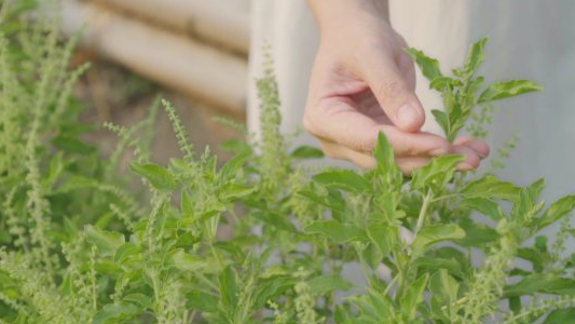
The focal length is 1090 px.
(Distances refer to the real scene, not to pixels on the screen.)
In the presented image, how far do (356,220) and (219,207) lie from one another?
5.8 inches

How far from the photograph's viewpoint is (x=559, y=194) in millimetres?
2108

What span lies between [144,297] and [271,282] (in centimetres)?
14

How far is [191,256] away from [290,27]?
1.06 meters

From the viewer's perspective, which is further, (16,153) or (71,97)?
(71,97)

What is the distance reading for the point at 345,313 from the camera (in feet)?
3.87

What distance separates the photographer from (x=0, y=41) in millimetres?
1673

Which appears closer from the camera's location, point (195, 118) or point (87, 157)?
point (87, 157)

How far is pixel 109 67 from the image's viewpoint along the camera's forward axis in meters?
4.30

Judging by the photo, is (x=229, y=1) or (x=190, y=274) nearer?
(x=190, y=274)

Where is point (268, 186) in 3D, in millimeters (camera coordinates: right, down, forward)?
(-25, 31, 1416)

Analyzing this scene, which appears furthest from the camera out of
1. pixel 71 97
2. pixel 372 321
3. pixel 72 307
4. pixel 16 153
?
pixel 71 97

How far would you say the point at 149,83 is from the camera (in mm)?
4203

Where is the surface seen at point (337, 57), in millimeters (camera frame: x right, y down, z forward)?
(65, -137, 1445)

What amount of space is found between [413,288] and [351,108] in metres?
0.40

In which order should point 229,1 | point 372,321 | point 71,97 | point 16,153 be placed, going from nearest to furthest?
point 372,321
point 16,153
point 71,97
point 229,1

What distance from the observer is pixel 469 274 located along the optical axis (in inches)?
47.8

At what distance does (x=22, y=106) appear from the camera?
1924 millimetres

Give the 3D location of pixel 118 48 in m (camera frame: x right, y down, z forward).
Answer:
(-0.64, -0.43, 4.11)

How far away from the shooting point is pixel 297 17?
6.83 feet

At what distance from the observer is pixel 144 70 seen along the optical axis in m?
4.10

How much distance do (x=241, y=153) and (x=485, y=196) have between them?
0.29m

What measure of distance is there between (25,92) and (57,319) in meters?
0.96
